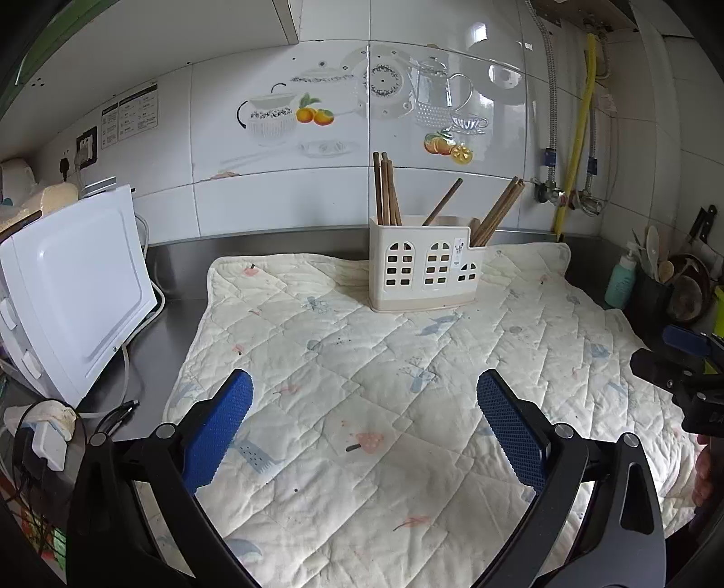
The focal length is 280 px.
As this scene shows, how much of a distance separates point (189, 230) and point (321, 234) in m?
0.27

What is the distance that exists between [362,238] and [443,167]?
0.671 feet

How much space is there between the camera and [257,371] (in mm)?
318

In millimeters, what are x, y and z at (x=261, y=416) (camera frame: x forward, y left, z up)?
(256, 108, -129)

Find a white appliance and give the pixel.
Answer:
(73, 290)

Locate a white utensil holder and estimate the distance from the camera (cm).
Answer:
(426, 265), 41.7 cm

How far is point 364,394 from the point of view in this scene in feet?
0.96

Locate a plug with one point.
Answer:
(45, 434)

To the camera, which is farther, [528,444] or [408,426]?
[408,426]

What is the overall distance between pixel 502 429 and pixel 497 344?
0.32 meters

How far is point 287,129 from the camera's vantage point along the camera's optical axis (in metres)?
0.41

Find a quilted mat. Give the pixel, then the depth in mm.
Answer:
[385,385], 305 mm

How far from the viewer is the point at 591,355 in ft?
1.05

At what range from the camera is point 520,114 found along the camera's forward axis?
1.375 ft

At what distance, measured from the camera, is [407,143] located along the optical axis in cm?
44.0

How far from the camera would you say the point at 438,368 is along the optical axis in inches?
12.88

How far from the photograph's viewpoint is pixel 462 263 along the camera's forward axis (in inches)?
16.95

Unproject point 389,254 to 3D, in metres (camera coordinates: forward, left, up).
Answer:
(0.403, -0.036, 0.056)

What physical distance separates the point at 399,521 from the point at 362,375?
0.18 m

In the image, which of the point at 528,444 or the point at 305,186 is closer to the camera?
the point at 528,444
